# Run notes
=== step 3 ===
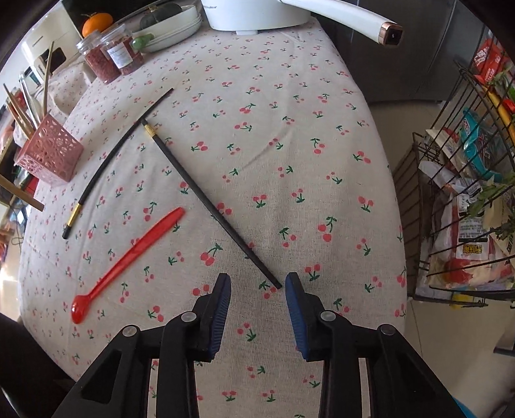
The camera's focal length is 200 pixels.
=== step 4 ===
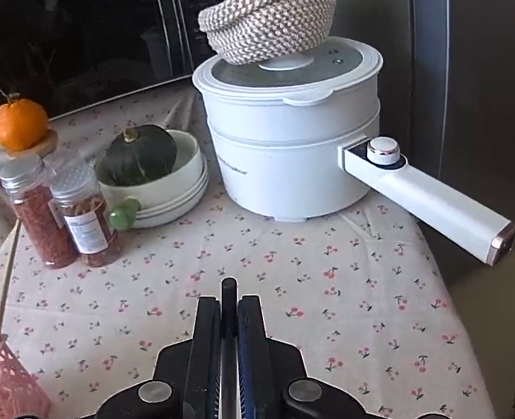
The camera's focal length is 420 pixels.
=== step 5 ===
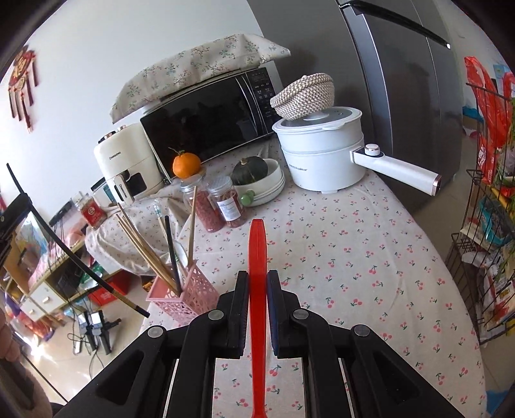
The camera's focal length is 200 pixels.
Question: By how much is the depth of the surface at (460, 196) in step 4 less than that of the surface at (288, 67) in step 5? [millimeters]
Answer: 283 millimeters

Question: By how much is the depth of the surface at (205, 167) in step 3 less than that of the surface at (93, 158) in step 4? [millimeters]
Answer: 542 millimeters

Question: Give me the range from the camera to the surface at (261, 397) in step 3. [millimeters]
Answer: ~98 millimeters

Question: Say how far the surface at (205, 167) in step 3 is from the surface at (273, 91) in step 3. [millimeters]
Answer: ~123 millimeters

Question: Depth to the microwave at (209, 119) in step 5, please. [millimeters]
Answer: ~556 millimeters

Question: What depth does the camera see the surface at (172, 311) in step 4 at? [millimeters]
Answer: ~442 millimeters

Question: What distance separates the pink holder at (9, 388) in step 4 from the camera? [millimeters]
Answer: ~295 millimeters

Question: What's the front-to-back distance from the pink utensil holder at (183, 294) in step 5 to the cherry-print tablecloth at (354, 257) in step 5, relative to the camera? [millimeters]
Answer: ~72 millimeters

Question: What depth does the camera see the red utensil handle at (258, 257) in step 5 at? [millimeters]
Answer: ~105 millimeters

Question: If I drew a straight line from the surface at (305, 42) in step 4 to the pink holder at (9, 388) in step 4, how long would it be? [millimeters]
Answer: ~465 millimeters

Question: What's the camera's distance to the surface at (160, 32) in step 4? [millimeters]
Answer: ~630 millimeters

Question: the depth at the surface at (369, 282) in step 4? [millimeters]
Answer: ~439 millimeters

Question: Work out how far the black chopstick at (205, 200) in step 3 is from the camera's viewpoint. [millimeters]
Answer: ~161 millimeters

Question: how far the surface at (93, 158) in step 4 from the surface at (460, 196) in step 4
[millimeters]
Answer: ~605 millimeters

